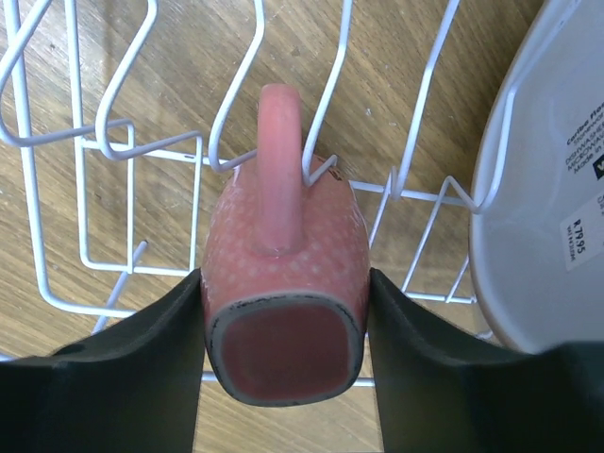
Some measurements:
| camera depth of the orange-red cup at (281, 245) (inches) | 4.0 |
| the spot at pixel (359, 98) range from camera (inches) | 7.2 |
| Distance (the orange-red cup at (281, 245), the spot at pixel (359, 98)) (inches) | 4.5 |
